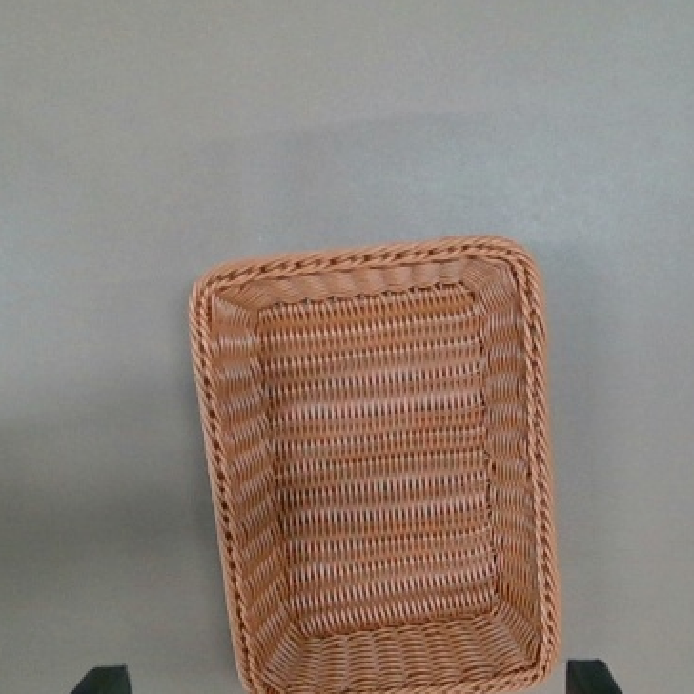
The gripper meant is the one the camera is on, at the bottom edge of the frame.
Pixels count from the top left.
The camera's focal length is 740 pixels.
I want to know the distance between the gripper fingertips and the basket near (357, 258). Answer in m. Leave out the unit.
0.380
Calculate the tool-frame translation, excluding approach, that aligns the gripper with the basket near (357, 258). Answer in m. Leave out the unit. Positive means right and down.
[-0.014, -0.121]
